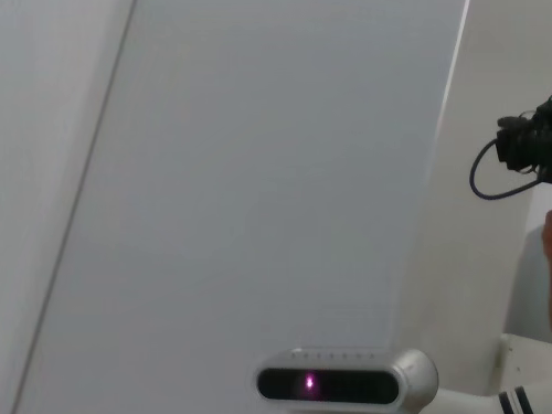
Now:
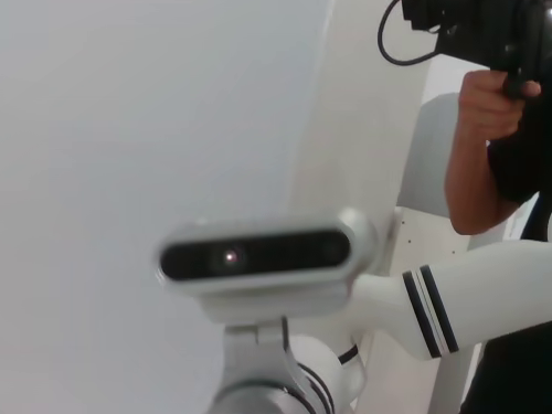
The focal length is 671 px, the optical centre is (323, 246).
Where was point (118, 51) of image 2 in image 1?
[247, 202]
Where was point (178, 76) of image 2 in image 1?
[296, 221]
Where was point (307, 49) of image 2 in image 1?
[408, 193]
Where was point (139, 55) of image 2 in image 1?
[264, 205]
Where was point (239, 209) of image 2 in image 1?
[347, 335]
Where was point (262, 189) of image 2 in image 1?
[368, 317]
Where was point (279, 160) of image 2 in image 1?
[384, 291]
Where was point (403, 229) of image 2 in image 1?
[511, 355]
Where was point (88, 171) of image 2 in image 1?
[219, 303]
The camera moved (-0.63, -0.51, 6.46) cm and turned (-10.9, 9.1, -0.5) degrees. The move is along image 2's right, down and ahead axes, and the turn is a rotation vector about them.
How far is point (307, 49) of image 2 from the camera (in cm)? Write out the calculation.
In image 1: (408, 193)
Lens distortion: small
With the camera's turn undone = (408, 193) rotated by (10.9, -9.1, 0.5) degrees = (303, 62)
Disparity in y = 62 - 49 = 13 px
Pixels from centre = 62 - 246 = -184 px
Depth = (focal length * move down - pixels from centre * move ahead) / disparity = (671 * (-0.51) - (-184) * 6.46) / 13 = (-342.21 - (-1188.64)) / 13 = 846.43 / 13 = 65.1 cm
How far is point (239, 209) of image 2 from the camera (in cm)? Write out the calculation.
In image 1: (347, 335)
Lens distortion: small
With the camera's turn undone = (347, 335) rotated by (10.9, -9.1, 0.5) degrees = (240, 206)
Disparity in y = 206 - 209 = -3 px, too small to triangulate
Estimated depth ≈ 66.2 cm
